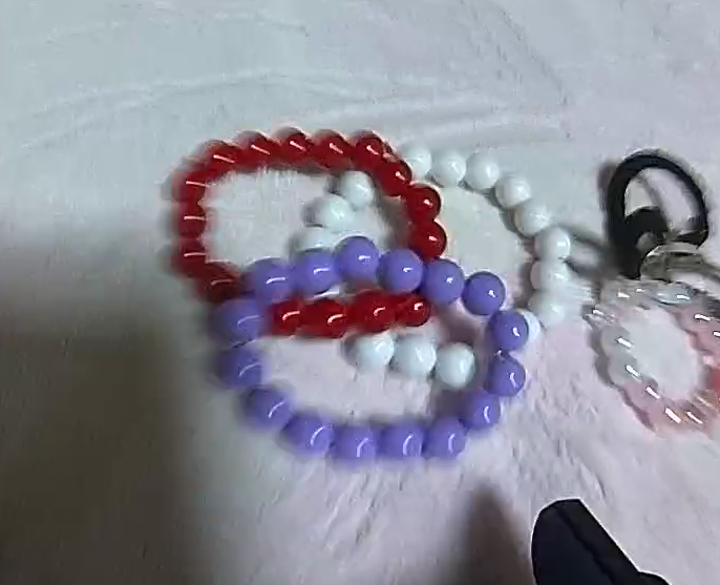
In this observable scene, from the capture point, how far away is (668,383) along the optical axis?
154mm

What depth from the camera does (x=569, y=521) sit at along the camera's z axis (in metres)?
0.10

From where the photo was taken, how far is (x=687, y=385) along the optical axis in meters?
0.15

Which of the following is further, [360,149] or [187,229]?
[360,149]

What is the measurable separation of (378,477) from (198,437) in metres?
0.04

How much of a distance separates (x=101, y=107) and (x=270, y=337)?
9.8cm

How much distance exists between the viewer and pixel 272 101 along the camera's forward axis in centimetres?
19.1

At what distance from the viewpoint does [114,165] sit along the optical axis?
0.17m

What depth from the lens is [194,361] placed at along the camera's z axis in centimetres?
13.4

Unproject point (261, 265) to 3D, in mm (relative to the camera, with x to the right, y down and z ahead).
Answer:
(-22, -6, 144)

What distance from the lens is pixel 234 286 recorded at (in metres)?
0.14

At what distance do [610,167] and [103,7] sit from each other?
194 millimetres

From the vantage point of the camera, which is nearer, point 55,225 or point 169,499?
point 169,499

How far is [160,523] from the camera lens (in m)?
0.11

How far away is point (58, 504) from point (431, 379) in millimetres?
83

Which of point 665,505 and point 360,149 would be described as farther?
point 360,149

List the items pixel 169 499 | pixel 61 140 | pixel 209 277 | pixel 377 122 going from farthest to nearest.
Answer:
pixel 377 122 > pixel 61 140 > pixel 209 277 > pixel 169 499

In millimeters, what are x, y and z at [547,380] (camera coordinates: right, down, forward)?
(45, 20, 147)

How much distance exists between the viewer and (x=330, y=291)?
0.15 metres

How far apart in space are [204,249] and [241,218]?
0.046 ft

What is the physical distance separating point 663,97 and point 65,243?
0.761 feet

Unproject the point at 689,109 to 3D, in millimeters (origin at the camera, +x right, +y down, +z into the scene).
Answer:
(141, -76, 239)

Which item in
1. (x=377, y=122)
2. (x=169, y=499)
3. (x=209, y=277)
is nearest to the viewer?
(x=169, y=499)
